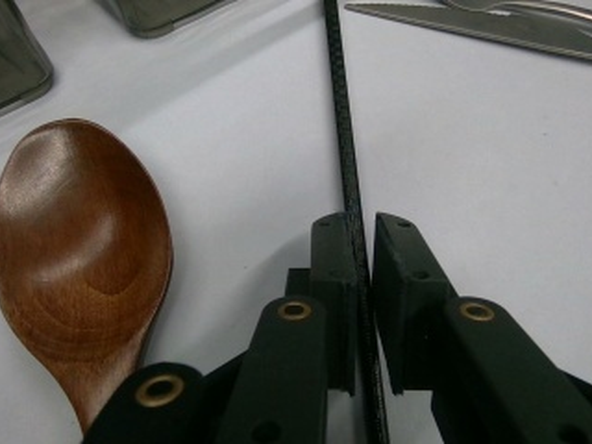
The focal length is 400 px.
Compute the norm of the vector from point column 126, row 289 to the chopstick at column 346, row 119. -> Roughly 8.8 cm in a straight line.
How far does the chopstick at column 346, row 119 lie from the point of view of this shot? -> About 14.0 cm.
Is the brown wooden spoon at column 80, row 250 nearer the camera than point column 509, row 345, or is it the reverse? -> It's point column 509, row 345.
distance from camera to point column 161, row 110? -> Roughly 14.5 cm.
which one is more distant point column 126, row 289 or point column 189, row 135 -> My answer is point column 189, row 135.
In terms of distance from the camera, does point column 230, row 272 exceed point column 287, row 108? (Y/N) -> N
